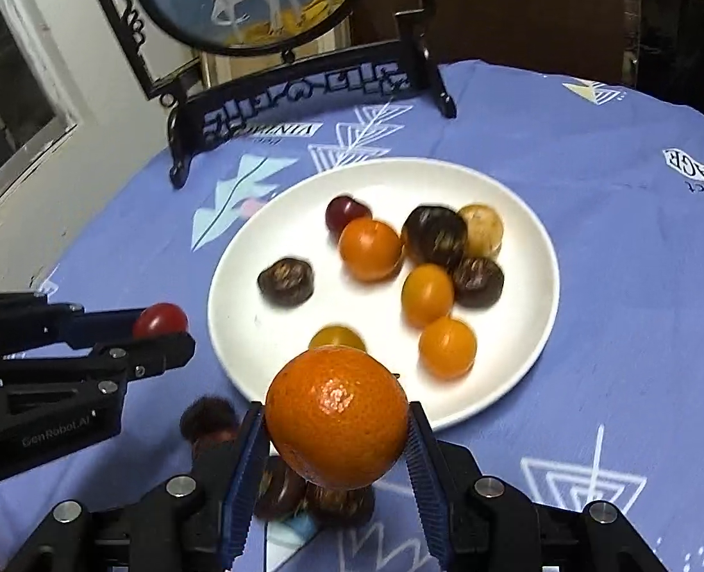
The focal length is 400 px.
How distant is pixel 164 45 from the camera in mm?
1202

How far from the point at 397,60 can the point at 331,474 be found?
0.528 meters

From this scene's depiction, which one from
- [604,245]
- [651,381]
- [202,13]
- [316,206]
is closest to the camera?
[651,381]

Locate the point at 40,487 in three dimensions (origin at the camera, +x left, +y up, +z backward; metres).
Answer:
(0.277, -0.175, -0.233)

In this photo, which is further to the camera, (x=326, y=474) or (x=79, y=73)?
(x=79, y=73)

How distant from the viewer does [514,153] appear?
1.278ft

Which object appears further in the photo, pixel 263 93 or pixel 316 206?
pixel 263 93

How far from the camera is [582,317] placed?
25.1 centimetres

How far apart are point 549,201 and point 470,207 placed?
10.5 centimetres

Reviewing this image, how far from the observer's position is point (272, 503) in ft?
0.613

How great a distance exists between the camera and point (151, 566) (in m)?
0.047

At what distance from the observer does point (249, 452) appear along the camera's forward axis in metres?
0.088

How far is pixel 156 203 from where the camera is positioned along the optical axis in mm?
477

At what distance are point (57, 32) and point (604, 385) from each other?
1567 millimetres

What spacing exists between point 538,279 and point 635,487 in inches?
6.04

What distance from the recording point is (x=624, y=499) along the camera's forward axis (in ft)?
0.545

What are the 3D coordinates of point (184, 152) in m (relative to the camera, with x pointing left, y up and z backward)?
(0.235, 0.193, -0.502)

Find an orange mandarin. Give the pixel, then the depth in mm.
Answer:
(337, 417), 95 mm
